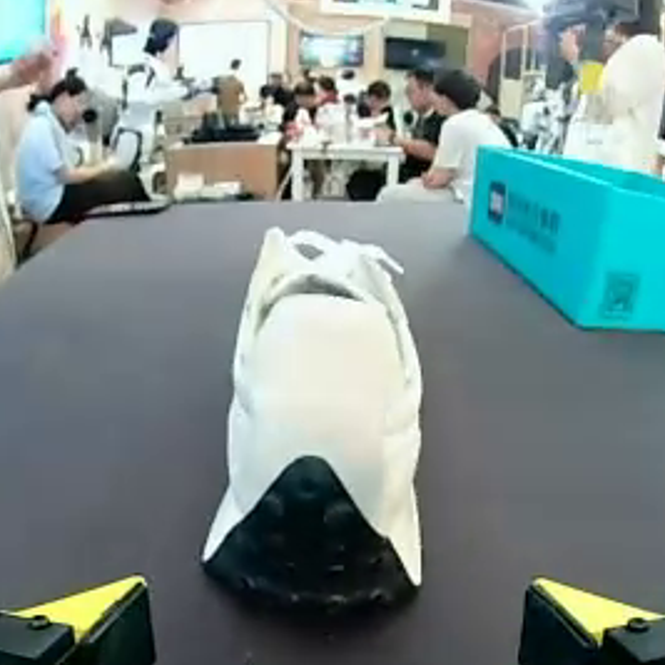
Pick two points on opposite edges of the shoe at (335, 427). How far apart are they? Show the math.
Actual size ≈ 6.8 cm
Endpoints: (229, 410), (418, 441)
Size in pixels = √((418 − 229)² + (441 − 410)²) = 192 px
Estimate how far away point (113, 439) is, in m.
0.292
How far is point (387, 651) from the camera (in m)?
0.185
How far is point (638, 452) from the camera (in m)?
0.298
